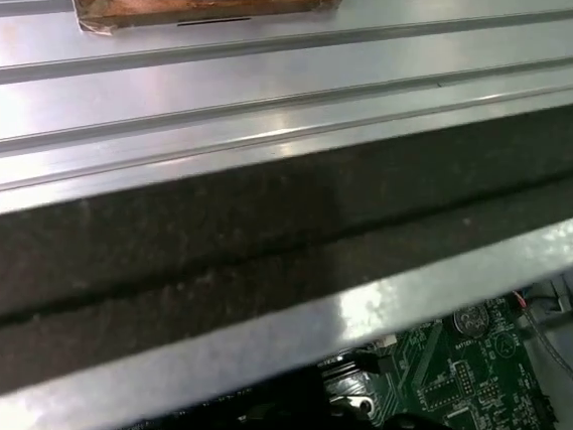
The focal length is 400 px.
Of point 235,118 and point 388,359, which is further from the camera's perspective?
point 235,118

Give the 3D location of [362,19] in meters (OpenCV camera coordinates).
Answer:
(0.048, -0.124, 0.255)

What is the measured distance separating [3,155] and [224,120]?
0.366ft

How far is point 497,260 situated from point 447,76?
261mm

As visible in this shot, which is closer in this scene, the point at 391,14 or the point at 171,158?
the point at 171,158

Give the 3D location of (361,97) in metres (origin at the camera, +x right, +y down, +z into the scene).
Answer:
(0.046, -0.073, 0.249)

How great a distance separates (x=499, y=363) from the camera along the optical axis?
0.205 meters

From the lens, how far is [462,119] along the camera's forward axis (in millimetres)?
266

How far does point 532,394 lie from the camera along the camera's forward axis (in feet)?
0.673

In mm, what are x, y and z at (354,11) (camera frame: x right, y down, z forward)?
(43, -129, 255)

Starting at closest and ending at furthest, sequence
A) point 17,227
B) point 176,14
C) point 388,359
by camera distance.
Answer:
point 17,227 < point 388,359 < point 176,14

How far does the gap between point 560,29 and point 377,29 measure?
147mm

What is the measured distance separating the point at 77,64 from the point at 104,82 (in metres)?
0.016

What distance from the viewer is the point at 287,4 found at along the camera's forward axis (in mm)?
237

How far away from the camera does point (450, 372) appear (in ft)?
0.646

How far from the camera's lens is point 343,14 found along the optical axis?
0.829 feet

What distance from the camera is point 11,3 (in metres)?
0.206

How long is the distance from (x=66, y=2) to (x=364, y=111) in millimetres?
179

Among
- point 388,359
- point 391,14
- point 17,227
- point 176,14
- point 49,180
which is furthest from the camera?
point 391,14

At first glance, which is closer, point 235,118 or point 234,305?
point 234,305

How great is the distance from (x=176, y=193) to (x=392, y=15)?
0.895ft

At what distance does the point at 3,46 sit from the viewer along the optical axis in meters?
0.198

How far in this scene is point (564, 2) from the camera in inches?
11.86
